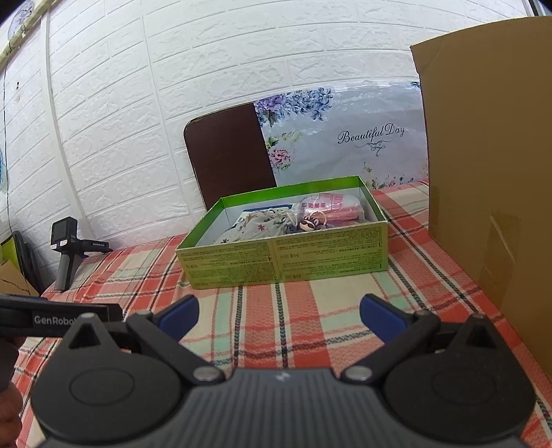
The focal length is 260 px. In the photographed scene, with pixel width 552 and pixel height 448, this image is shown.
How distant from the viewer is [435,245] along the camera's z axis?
32.0 cm

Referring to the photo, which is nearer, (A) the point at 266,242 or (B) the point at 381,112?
(A) the point at 266,242

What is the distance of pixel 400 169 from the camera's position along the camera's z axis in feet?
1.815

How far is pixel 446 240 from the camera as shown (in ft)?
0.961

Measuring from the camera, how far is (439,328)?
77 millimetres

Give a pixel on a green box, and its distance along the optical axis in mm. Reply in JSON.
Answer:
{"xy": [283, 262], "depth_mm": 311}

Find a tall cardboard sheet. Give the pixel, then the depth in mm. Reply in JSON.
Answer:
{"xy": [490, 172], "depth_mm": 176}

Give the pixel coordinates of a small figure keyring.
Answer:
(311, 224)

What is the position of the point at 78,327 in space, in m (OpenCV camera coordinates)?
(-0.070, 0.031, 0.063)

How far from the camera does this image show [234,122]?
49.2 centimetres

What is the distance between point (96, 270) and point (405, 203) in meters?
0.692

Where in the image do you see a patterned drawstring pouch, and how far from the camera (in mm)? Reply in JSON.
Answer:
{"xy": [259, 224], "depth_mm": 343}

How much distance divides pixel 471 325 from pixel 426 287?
0.706ft

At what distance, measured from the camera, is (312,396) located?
4.8 cm

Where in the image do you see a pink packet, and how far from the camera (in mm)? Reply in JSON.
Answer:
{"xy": [328, 207], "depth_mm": 388}

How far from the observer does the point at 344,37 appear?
1.433ft

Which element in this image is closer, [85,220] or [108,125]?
[108,125]

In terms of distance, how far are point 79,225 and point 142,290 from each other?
0.400m

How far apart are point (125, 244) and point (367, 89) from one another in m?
0.714

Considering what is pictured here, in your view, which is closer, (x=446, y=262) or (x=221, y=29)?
(x=446, y=262)

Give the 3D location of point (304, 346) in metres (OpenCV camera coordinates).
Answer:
(0.021, 0.104, 0.230)

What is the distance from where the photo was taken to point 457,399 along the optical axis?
0.039m
